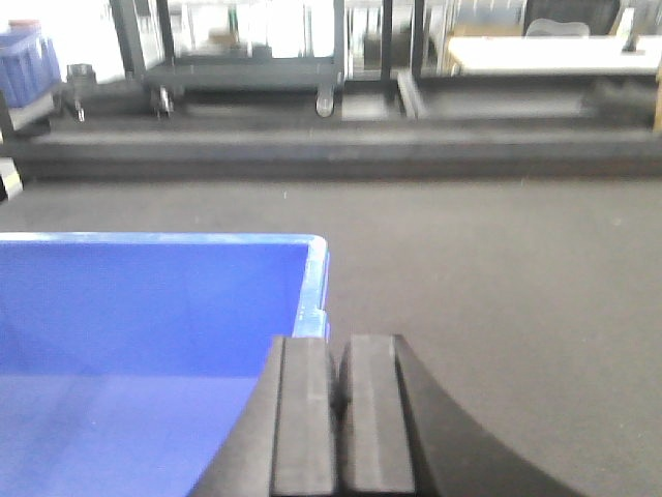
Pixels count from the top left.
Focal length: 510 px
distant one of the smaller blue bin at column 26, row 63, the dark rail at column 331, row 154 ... The smaller blue bin
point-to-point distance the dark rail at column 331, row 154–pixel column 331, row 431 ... 95.3 centimeters
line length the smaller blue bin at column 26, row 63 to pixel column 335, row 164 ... 103.8 centimeters
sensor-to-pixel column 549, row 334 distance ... 61.7 centimeters
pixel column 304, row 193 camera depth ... 98.8 centimeters
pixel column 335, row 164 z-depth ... 103.2 centimeters
